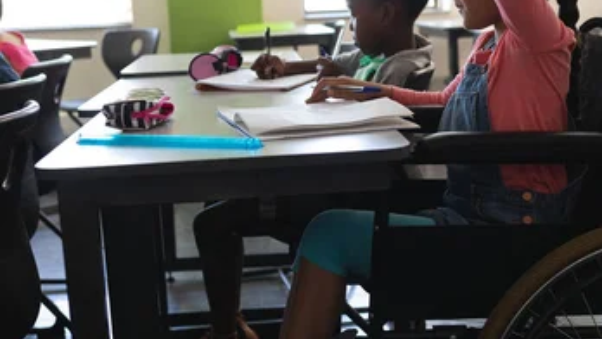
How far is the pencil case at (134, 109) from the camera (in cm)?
137.2
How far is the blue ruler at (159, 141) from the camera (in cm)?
122.3
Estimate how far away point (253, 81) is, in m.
2.016
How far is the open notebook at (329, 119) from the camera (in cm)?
130.6
